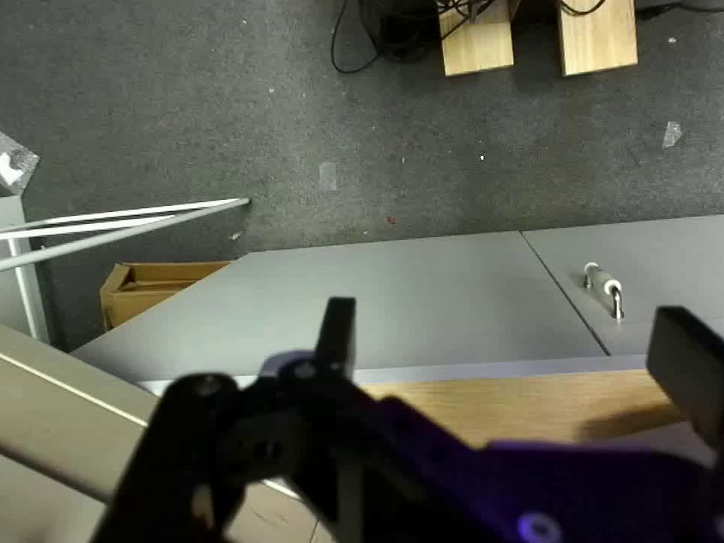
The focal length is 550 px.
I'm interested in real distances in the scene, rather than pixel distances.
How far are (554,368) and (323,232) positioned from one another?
0.905 meters

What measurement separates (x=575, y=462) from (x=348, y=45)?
3.960 ft

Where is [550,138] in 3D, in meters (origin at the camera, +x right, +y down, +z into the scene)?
(0.395, -0.279, 1.142)

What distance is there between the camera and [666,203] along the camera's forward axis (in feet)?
3.694

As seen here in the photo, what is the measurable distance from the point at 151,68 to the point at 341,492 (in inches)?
53.56

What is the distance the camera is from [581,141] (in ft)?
3.714

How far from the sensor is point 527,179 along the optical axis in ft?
3.831

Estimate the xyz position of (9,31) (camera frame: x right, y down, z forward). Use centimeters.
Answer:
(-81.4, -55.7, 132.5)

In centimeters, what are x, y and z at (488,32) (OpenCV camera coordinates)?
(23.8, -44.9, 103.1)

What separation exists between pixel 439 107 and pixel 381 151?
0.155m

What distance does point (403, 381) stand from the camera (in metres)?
0.431

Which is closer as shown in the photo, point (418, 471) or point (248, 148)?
point (418, 471)

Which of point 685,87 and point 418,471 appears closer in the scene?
point 418,471

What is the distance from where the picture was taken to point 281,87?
4.023ft

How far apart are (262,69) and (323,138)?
0.652 ft

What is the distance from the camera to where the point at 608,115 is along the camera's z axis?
1.112 m

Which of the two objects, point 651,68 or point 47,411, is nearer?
point 47,411

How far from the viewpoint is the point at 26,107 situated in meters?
1.353

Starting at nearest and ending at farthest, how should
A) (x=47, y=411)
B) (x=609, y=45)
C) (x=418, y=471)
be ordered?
(x=418, y=471), (x=47, y=411), (x=609, y=45)

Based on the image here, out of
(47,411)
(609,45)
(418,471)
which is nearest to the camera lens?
(418,471)

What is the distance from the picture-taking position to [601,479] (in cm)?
8.7

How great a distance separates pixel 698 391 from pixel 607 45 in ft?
3.382

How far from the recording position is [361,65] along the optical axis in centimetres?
118.5
